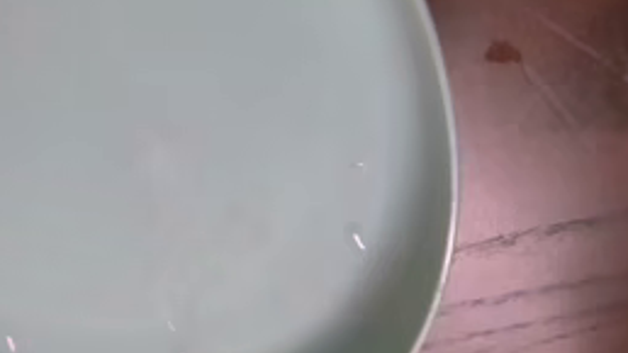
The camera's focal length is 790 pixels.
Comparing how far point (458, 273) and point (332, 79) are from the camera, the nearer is point (332, 79).
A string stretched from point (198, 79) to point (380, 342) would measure 6.8 cm.
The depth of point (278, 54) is 16.3 cm.
